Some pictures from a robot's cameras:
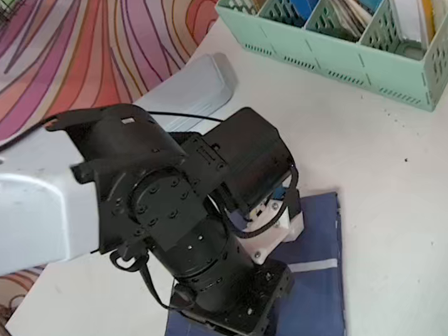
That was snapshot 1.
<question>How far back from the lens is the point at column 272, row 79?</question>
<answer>24.1 inches</answer>
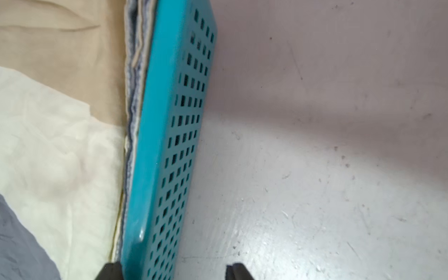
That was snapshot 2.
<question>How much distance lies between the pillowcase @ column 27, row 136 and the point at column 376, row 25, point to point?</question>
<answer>8.9 inches</answer>
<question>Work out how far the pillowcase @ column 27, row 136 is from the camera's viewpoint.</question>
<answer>5.5 inches</answer>
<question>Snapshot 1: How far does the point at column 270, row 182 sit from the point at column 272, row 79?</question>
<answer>11.3 inches</answer>
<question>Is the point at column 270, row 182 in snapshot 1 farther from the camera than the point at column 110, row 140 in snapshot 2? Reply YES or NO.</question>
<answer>YES</answer>
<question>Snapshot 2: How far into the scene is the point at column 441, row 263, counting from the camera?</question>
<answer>6.0 inches</answer>
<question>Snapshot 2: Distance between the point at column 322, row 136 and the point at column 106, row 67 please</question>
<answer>5.4 inches</answer>
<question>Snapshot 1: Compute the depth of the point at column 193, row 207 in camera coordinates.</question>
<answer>12.2 inches</answer>
